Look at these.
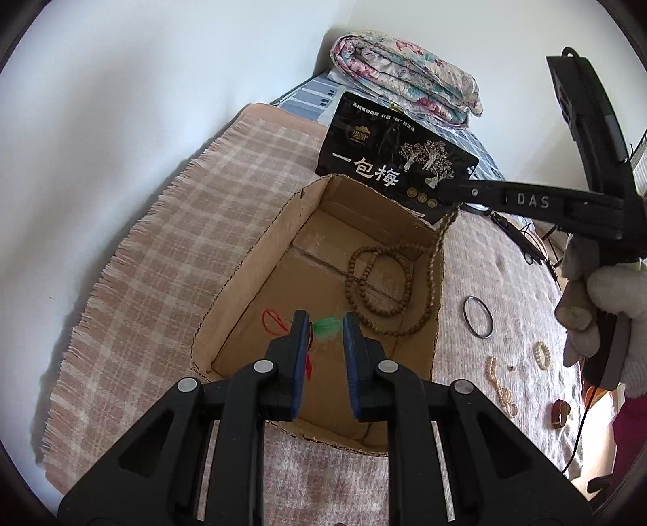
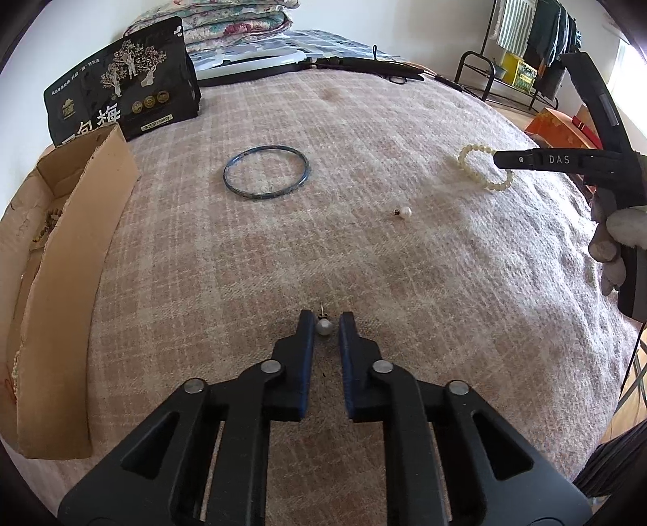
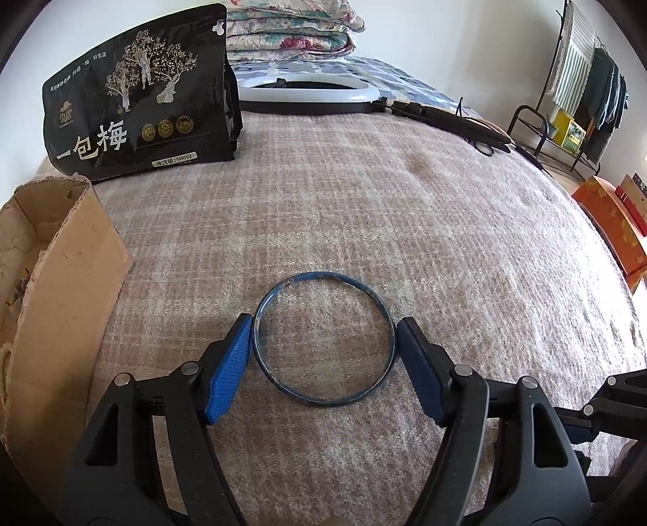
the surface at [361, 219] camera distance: 165 millimetres
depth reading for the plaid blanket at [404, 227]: 164 millimetres
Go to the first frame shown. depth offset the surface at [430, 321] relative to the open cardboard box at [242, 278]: 29 millimetres
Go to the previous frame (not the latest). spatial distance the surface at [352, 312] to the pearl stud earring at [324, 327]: 16 millimetres
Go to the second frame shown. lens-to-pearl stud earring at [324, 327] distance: 120 millimetres
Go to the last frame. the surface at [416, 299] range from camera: 129 millimetres
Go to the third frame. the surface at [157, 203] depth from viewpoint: 161 millimetres
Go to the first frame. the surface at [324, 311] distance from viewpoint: 247 millimetres
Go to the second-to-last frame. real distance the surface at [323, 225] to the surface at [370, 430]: 122 millimetres
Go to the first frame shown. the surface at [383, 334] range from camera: 251 millimetres
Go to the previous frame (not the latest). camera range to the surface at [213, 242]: 147 millimetres
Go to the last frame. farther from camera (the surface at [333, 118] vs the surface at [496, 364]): The surface at [333, 118]
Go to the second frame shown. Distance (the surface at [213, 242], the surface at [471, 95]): 581 millimetres
